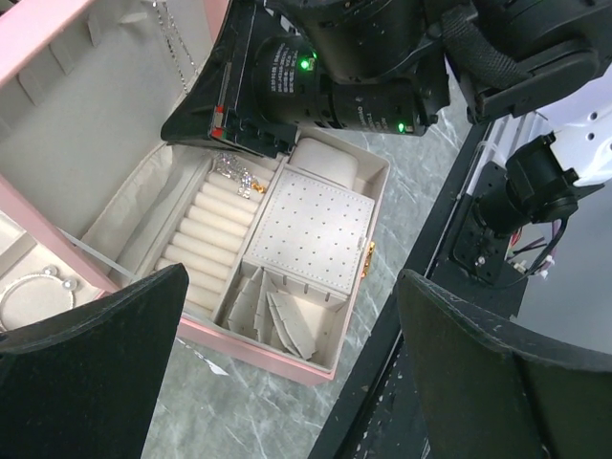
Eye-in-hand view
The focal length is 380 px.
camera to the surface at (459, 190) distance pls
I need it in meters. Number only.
0.537
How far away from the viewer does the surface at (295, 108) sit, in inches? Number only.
9.1
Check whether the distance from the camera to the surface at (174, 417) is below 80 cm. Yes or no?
Yes.
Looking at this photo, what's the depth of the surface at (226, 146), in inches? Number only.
10.5
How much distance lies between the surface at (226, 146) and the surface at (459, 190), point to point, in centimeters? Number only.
38.9
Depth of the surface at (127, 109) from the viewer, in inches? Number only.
9.3
